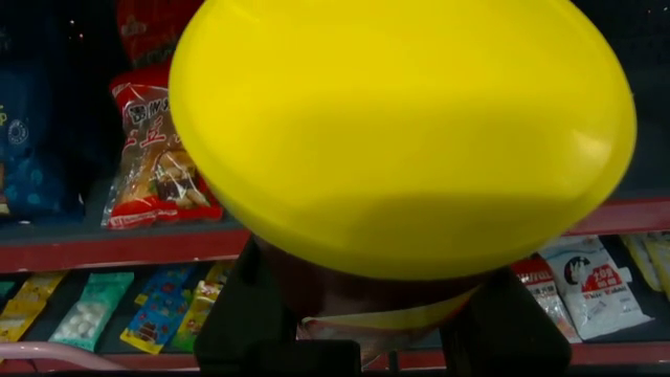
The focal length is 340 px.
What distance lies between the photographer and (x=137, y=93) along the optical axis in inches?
18.97

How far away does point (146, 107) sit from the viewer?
0.482 m

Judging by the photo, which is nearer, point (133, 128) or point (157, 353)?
point (133, 128)

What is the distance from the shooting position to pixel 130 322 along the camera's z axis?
0.786 metres

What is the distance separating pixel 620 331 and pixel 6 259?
102.4cm

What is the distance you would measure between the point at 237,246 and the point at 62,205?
29.4 centimetres

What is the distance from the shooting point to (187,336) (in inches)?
28.45

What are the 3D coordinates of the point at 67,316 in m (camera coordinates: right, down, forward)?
(-0.642, 0.292, 0.798)

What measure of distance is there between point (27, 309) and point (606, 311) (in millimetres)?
1314

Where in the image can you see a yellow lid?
(403, 132)

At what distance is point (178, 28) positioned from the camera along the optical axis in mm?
522

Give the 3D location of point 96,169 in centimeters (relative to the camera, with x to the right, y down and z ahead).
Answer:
(-40.7, -4.3, 56.8)

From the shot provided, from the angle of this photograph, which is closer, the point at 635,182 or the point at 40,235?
the point at 635,182

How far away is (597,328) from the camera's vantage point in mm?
635

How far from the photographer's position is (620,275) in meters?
0.670

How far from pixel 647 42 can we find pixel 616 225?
0.339 metres

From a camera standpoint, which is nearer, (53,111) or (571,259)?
(53,111)

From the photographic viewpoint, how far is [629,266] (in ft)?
2.271
